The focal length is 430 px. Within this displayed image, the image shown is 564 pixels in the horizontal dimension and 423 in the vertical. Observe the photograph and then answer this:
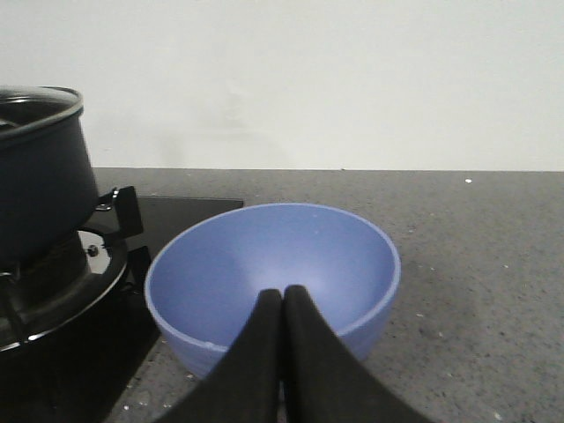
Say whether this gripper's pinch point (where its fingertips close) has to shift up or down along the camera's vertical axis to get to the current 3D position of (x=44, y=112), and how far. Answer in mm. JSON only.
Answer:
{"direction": "up", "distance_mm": 104}

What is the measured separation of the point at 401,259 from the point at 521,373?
13.2 cm

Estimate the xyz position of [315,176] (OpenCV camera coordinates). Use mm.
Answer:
(38, -33, 550)

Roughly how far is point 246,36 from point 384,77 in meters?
0.173

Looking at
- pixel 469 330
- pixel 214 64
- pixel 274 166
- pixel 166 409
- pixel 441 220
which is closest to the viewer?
pixel 166 409

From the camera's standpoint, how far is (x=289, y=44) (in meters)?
0.517

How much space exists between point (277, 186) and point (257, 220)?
21.6 centimetres

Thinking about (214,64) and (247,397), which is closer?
(247,397)

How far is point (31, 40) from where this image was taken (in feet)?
1.886

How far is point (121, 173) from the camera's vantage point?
0.606 m

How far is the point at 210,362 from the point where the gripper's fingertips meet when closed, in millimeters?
92

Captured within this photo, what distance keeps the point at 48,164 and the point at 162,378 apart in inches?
6.34

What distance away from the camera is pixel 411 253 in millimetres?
382

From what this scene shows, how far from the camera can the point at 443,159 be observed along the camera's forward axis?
1.793 feet

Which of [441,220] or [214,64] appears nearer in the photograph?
[441,220]

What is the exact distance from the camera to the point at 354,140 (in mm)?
556

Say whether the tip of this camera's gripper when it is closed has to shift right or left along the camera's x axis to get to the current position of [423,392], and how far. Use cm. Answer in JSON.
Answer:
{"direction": "right", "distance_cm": 8.0}

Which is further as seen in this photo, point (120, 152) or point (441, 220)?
point (120, 152)

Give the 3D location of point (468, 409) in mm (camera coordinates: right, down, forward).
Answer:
(102, 115, 242)

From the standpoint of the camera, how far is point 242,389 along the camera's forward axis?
0.069 meters

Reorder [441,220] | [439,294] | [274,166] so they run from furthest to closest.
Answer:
[274,166]
[441,220]
[439,294]

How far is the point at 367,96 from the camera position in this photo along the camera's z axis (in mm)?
527

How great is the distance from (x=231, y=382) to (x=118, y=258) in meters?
0.342

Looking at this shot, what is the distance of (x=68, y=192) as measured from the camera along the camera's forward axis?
1.030ft

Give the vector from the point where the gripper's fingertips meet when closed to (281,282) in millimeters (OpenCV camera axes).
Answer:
(-3, 27, 199)

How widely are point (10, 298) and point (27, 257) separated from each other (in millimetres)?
44

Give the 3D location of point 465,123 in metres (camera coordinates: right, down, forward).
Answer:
(0.216, -0.094, 0.521)
